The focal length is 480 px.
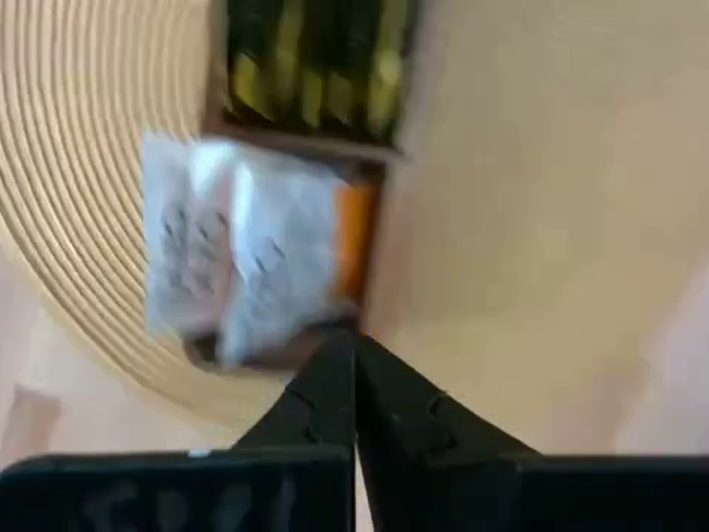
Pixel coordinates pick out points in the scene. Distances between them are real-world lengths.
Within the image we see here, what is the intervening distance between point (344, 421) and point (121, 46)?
201 millimetres

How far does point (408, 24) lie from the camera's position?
0.674 ft

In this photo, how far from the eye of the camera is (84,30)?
19.4 centimetres

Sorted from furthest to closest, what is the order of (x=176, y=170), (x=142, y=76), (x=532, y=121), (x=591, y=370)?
(x=591, y=370) > (x=532, y=121) > (x=142, y=76) > (x=176, y=170)

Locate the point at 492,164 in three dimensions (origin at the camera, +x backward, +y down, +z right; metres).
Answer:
(-0.227, -0.047, 0.063)

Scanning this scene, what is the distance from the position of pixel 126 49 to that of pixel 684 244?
0.907ft

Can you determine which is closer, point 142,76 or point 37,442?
point 142,76

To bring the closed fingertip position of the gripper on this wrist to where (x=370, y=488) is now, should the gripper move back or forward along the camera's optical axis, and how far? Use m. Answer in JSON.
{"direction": "back", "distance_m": 0.024}

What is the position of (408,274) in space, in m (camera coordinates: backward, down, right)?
(-0.233, 0.004, 0.025)

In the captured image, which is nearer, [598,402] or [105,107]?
[105,107]

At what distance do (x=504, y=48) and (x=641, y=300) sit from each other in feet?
0.465

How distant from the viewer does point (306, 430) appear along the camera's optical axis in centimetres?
6.3

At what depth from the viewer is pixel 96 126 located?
203mm

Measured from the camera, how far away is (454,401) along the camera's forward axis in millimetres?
74

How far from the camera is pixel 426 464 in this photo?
0.191ft

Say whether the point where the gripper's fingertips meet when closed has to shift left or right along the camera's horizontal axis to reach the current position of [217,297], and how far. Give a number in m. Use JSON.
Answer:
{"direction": "left", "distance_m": 0.047}

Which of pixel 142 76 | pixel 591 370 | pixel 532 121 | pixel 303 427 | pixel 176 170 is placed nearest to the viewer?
pixel 303 427

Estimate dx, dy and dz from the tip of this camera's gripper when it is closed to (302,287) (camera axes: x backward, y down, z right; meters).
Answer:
(-0.063, -0.012, -0.020)

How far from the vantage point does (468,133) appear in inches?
8.78

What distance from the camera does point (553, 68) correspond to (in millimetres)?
221

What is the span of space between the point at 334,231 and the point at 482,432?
12.3 centimetres

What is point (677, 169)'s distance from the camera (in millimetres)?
238

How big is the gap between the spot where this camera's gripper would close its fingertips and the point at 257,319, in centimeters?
6.0

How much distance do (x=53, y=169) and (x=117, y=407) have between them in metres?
0.120

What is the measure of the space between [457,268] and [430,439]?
0.586ft

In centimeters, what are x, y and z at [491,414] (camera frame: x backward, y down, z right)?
(-25.5, 7.8, 7.1)
